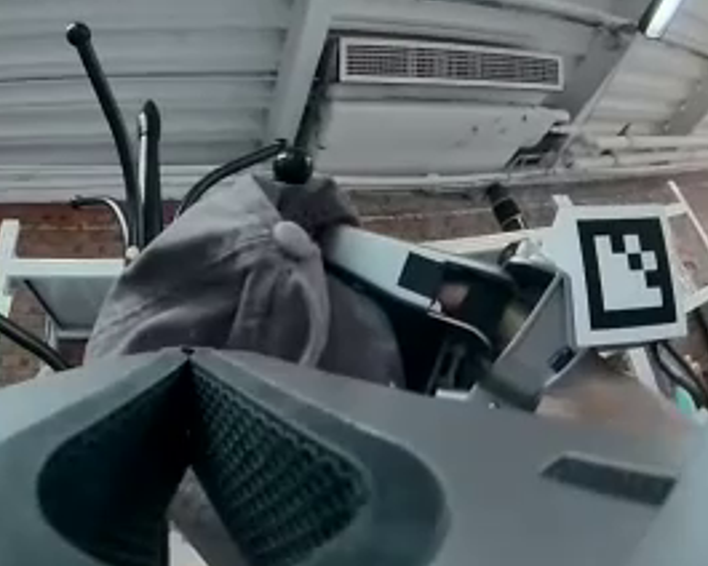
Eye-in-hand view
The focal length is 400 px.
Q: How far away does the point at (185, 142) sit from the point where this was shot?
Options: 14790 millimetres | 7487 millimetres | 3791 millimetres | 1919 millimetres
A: 1919 millimetres
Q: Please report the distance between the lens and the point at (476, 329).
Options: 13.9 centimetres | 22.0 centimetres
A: 22.0 centimetres
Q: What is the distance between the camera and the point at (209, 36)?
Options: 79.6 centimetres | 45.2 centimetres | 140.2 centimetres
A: 140.2 centimetres
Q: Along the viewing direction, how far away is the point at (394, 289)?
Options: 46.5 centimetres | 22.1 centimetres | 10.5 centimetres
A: 22.1 centimetres
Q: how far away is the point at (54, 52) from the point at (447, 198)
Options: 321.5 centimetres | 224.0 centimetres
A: 224.0 centimetres
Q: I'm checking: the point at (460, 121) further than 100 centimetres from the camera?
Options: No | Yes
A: Yes
